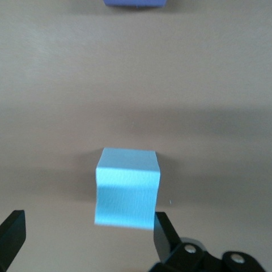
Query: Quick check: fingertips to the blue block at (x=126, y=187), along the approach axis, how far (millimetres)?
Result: 38 millimetres.
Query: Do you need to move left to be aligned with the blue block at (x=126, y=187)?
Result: No.
